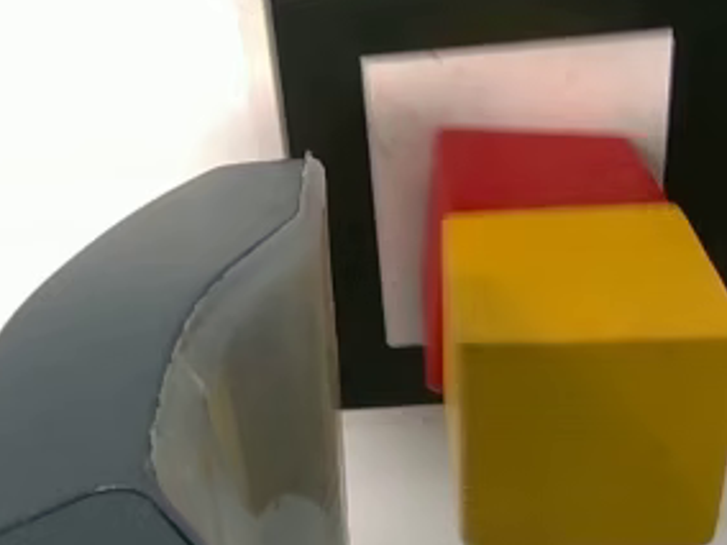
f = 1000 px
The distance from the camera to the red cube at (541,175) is 191 millimeters.
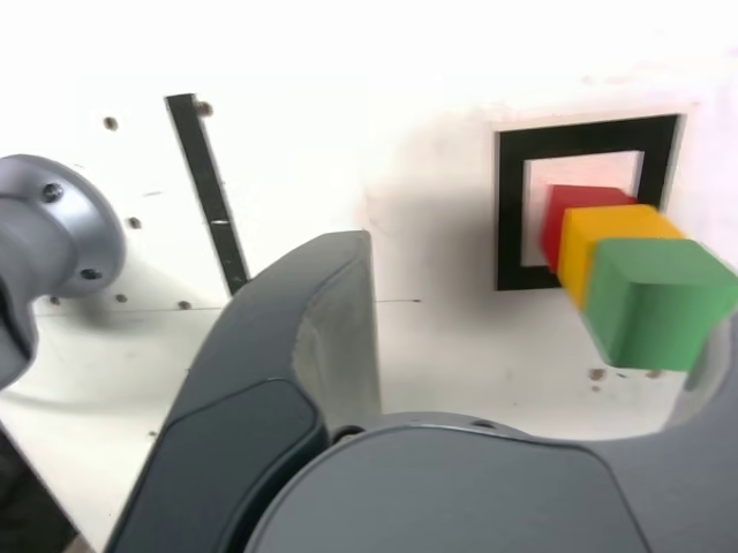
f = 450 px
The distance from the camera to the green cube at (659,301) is 160 millimeters.
